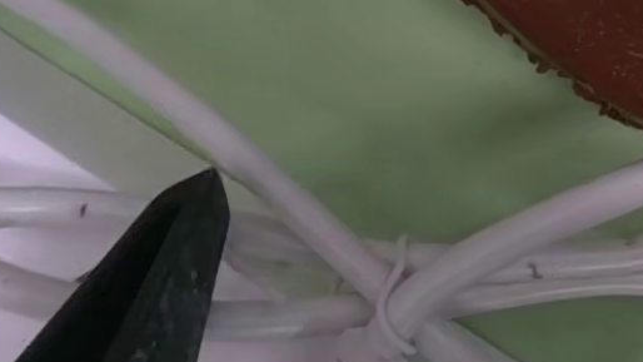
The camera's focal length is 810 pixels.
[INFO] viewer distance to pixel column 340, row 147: 6 inches
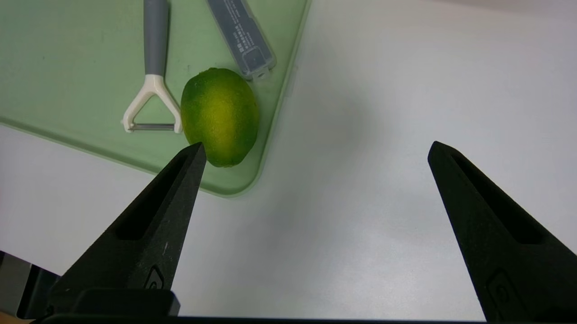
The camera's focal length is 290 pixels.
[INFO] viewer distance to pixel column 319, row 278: 11 inches
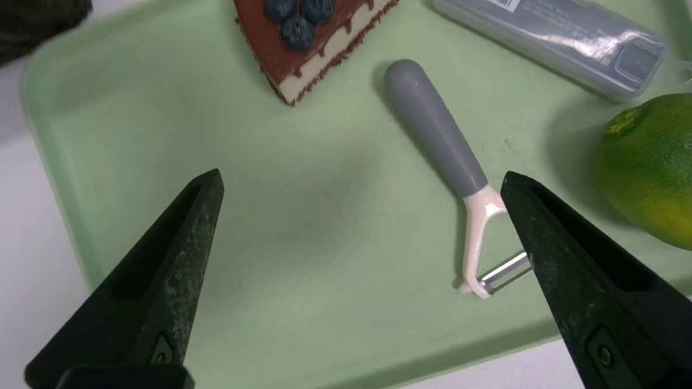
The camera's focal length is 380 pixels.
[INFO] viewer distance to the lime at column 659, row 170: 7 inches
